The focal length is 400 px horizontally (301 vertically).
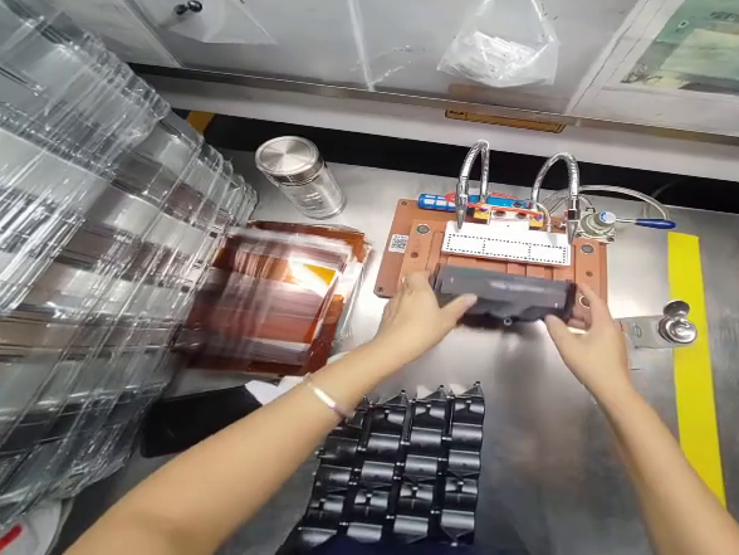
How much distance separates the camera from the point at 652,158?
0.44 meters

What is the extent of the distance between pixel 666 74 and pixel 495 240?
0.30 m

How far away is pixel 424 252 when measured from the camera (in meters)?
0.53

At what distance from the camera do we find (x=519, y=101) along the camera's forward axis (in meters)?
0.36

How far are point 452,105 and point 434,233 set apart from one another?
0.734ft

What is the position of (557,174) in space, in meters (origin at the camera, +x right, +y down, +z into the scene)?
(0.271, -0.191, 0.511)

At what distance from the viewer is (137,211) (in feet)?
1.40

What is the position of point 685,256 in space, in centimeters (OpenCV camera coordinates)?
(50.8, -3.7, 56.9)

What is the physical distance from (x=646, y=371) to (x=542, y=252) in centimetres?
27.6

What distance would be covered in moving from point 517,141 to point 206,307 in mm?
509

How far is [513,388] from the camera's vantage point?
696 millimetres

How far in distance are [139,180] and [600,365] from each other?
504mm

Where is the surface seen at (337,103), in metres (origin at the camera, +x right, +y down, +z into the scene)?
(-0.044, -0.284, 0.458)

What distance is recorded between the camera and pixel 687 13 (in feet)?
0.67

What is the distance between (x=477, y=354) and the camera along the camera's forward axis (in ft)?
2.28

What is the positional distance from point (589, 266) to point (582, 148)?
0.697 feet

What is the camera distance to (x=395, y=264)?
588mm

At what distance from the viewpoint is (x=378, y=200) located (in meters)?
0.65
